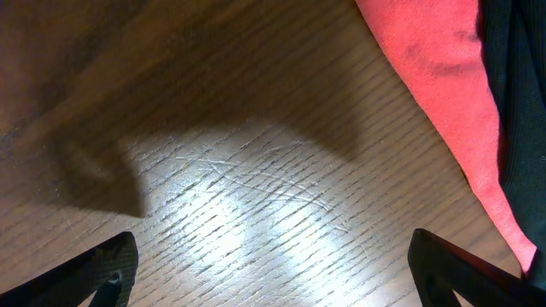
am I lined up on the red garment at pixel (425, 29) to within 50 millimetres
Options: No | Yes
No
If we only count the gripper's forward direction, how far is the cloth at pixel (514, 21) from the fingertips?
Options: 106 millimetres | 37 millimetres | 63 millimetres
37 millimetres
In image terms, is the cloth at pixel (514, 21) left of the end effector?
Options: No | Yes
No
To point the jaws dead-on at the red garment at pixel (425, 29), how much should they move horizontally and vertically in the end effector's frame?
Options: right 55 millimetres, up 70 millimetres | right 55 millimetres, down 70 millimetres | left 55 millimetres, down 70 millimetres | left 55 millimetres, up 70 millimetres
right 55 millimetres, up 70 millimetres
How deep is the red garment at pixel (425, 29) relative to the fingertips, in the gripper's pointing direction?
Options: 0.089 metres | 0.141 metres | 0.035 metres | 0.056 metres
0.035 metres
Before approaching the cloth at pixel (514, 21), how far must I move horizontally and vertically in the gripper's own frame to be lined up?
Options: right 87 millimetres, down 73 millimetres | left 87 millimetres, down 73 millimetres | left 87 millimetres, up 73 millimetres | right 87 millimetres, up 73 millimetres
right 87 millimetres, up 73 millimetres
